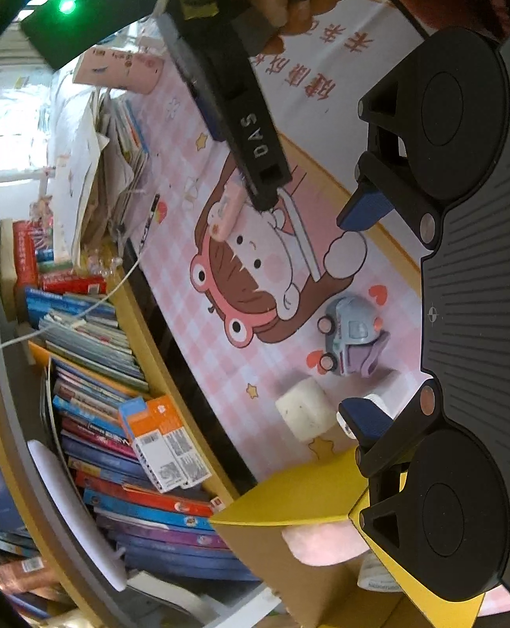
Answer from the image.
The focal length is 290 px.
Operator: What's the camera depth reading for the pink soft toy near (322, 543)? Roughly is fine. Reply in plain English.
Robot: Depth: 180 millimeters.
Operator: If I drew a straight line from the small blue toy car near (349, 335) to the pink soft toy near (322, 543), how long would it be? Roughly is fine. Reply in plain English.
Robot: Straight line: 174 millimeters.
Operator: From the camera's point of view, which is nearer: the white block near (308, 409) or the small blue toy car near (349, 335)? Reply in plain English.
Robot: The small blue toy car is nearer the lens.
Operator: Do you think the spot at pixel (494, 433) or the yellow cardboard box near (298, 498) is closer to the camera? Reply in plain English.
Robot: The spot at pixel (494, 433), it seems.
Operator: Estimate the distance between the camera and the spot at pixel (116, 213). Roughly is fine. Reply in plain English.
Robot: Roughly 511 millimeters from the viewpoint.
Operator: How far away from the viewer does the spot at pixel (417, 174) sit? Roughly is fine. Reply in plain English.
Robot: Roughly 57 millimeters.
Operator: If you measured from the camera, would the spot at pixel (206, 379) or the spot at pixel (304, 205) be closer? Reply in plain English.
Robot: That's the spot at pixel (304, 205).
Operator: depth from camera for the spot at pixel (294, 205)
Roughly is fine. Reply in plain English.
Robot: Roughly 258 millimeters from the viewpoint.
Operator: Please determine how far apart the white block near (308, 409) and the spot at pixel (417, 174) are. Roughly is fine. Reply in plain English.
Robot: About 232 millimeters apart.
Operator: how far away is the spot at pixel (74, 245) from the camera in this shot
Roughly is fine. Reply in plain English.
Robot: It's roughly 396 millimeters from the lens.
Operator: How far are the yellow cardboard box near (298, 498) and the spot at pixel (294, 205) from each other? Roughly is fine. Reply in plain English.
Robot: Just about 255 millimeters.
